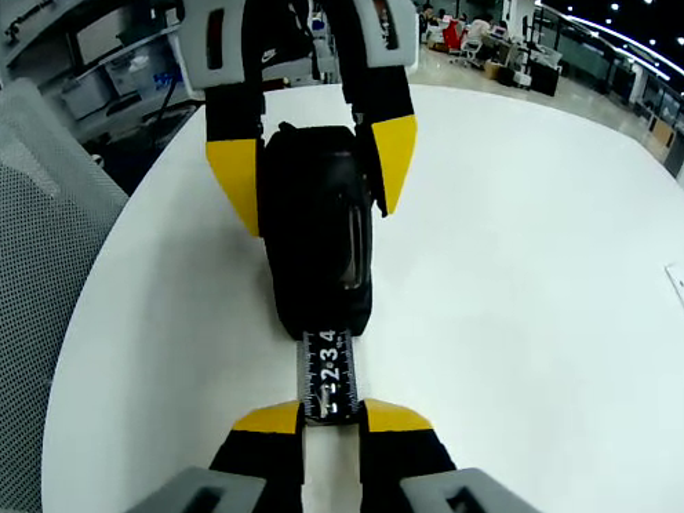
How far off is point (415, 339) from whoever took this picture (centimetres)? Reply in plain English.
The distance from the camera to point (415, 339) is 14.6 cm.
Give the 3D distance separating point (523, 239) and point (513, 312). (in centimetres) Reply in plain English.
The Euclidean distance from point (523, 239) to point (513, 312) measures 7.2 cm.
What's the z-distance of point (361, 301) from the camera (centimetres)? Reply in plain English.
From where the picture was taken, point (361, 301) is about 12.9 cm away.
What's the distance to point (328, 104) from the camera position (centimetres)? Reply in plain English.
The distance from the camera to point (328, 104) is 37.3 cm.
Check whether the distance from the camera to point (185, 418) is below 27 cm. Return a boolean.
true
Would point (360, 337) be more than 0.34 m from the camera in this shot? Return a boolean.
false
